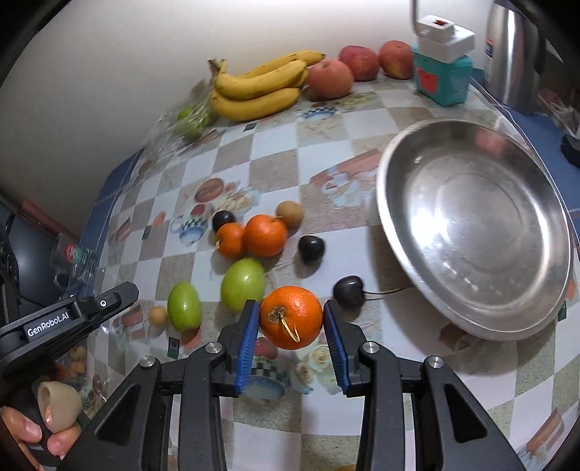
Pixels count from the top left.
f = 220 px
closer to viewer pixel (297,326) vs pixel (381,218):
pixel (297,326)
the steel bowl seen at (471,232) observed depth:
156 millimeters
